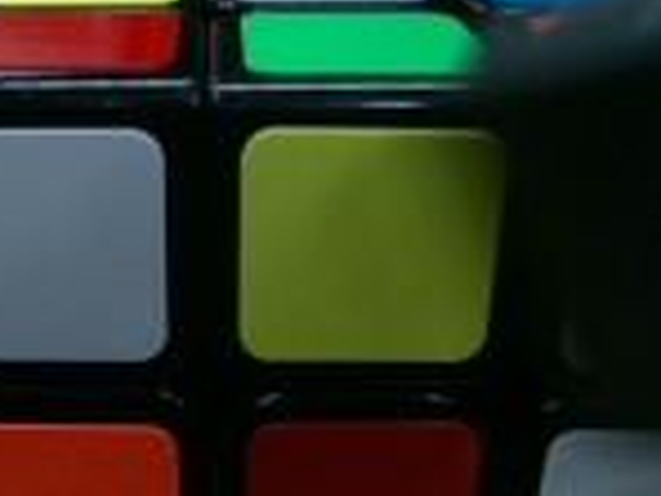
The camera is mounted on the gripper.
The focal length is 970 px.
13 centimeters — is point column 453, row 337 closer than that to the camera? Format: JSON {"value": true}
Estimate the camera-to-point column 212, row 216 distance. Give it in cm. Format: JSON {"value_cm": 6.1}
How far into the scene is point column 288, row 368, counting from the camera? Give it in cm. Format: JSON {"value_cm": 6.6}
